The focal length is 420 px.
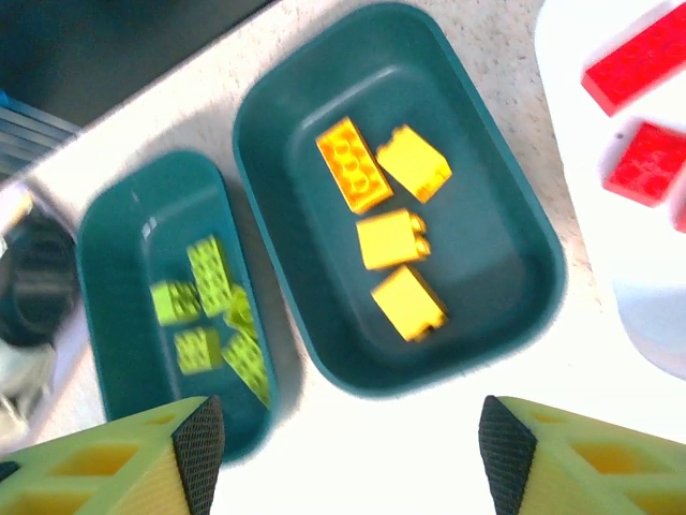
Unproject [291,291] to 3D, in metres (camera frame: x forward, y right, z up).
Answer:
(0.284, -0.036, -0.020)

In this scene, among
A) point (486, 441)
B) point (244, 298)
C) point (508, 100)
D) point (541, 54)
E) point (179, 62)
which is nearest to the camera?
point (486, 441)

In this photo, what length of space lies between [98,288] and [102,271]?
0.016 meters

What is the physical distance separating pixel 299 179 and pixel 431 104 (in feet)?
0.400

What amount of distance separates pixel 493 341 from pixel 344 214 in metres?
0.152

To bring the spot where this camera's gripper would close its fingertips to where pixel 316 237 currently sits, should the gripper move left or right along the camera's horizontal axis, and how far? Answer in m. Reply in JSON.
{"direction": "left", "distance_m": 0.024}

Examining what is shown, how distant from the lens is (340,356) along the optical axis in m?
0.294

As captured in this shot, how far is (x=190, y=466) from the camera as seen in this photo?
0.251 feet

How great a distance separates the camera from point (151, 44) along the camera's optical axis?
0.392 m

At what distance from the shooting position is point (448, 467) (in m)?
0.298

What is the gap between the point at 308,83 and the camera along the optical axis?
1.062ft

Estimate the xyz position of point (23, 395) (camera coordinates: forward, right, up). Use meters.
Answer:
(0.435, -0.337, -0.140)

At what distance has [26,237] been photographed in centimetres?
45.5

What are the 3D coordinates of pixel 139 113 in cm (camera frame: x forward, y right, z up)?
(44.0, -21.6, 15.7)

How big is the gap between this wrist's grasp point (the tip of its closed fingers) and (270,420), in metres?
0.206

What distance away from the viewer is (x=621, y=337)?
8.29 inches

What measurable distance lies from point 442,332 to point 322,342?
3.43 inches

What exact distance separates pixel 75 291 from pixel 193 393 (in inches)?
7.28

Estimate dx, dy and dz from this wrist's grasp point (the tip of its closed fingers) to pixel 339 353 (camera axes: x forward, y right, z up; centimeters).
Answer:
(20.4, -0.5, -3.0)

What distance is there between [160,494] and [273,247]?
0.231 m

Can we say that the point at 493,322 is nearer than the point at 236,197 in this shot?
Yes

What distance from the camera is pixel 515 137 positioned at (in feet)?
0.979

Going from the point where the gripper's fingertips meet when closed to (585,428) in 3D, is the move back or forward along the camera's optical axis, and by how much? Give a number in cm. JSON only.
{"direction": "back", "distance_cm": 2.1}

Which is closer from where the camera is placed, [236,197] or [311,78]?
[311,78]

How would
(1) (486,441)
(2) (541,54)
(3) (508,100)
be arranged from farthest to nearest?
(3) (508,100), (2) (541,54), (1) (486,441)

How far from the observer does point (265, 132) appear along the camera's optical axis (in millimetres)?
336

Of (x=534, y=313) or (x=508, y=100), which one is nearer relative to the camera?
(x=534, y=313)
